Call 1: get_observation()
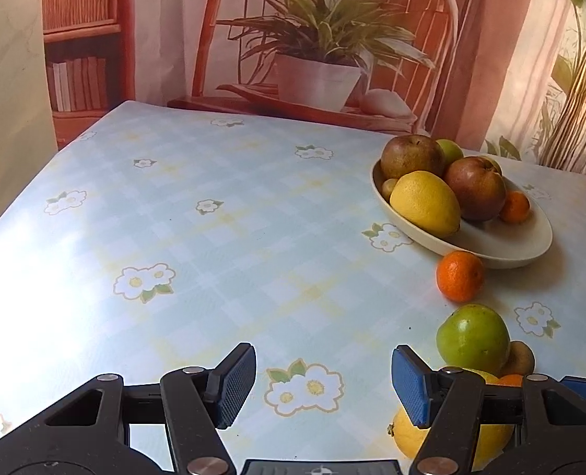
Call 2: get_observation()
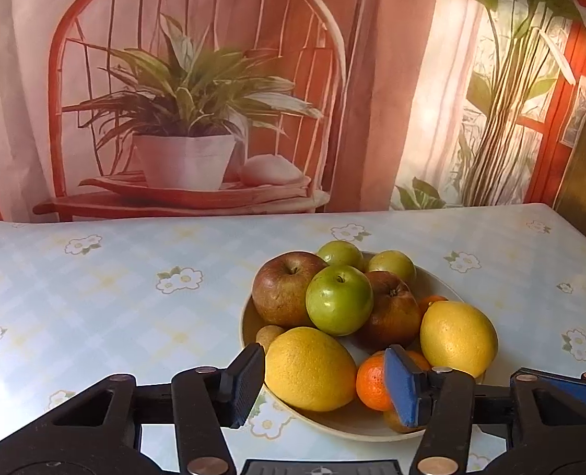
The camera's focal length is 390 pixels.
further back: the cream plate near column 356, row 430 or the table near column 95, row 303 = The table
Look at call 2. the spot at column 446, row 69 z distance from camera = 50.9 cm
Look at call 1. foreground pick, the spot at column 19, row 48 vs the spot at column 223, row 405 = The spot at column 223, row 405
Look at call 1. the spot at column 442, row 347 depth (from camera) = 22.0 cm
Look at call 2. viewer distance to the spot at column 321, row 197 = 59.7 cm
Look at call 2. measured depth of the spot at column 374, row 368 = 22.1 cm
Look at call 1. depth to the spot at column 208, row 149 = 43.5 cm
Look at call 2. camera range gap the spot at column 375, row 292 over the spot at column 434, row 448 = 21.3 cm
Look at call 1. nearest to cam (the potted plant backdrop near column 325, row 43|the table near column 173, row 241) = The table
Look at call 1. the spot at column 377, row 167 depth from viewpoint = 38.0 cm
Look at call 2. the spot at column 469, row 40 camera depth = 48.2 cm
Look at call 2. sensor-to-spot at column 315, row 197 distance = 59.3 cm
